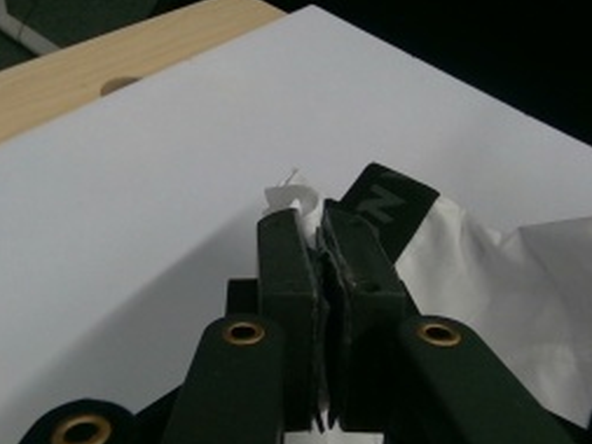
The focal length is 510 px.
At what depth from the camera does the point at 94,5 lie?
1.763m

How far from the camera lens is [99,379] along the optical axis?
226 mm

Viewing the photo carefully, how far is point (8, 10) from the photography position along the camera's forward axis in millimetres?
1607

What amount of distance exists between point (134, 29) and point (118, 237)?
10.88 inches

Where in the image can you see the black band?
(384, 204)

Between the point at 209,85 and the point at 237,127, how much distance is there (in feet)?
0.177

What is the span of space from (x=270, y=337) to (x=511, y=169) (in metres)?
0.396

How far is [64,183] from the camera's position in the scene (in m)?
0.300

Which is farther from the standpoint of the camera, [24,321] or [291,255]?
[24,321]

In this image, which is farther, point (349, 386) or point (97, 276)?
point (97, 276)

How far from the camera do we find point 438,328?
77mm

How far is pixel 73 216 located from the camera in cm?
28.6

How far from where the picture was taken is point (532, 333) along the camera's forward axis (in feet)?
0.793

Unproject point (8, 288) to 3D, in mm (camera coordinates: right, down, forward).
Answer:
(-145, 34, 246)

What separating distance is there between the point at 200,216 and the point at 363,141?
156mm

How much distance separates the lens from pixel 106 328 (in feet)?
0.798

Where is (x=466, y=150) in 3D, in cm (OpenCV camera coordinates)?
(13.9, -5.9, 42.6)

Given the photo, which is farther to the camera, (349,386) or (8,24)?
(8,24)
